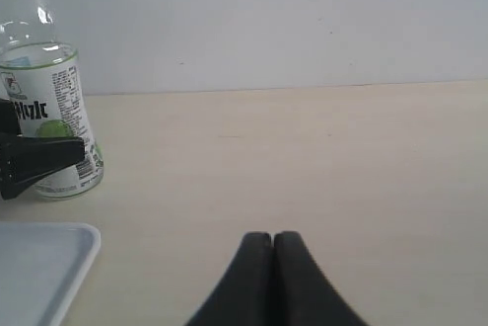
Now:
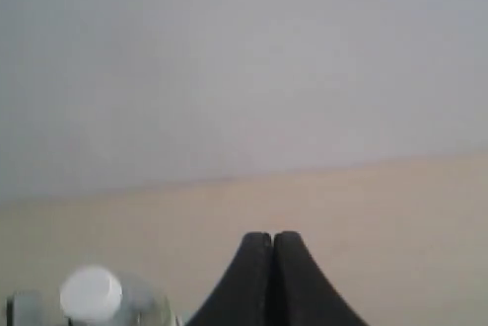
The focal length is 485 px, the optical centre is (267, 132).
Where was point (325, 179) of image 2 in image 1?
[220, 90]
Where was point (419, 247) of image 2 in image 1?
[302, 129]
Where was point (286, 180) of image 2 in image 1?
[180, 89]
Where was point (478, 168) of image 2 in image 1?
[363, 90]
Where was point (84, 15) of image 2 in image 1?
out of view
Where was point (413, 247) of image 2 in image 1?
[297, 129]
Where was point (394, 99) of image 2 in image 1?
[293, 2]
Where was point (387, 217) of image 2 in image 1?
[276, 113]
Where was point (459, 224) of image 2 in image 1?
[342, 118]
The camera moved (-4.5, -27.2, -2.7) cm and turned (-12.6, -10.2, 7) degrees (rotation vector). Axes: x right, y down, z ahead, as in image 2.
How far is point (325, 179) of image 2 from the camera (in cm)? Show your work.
Same point in image 1: (220, 90)
Lens distortion: small
Without the rotation = (220, 90) rotated by (12.6, 10.2, -7) degrees = (295, -20)
Parallax in y = -20 − 179 = -199 px
Pixels from centre = -20 − 132 = -152 px
Depth = (focal length × move down − pixels from centre × move ahead) / parallax = (485 × (-27.2) − (-152) × (-2.7)) / (-199) = (-13192 − 410.4) / (-199) = -13602.4 / (-199) = 68.4 cm
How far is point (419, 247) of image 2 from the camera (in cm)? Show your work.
Same point in image 1: (302, 129)
Lens distortion: small
Without the rotation = (302, 129) rotated by (12.6, 10.2, -7) degrees = (386, 9)
Parallax in y = 9 − 247 = -238 px
Pixels from centre = 9 − 132 = -123 px
Depth = (focal length × move down − pixels from centre × move ahead) / parallax = (485 × (-27.2) − (-123) × (-2.7)) / (-238) = (-13192 − 332.1) / (-238) = -13524.1 / (-238) = 56.8 cm
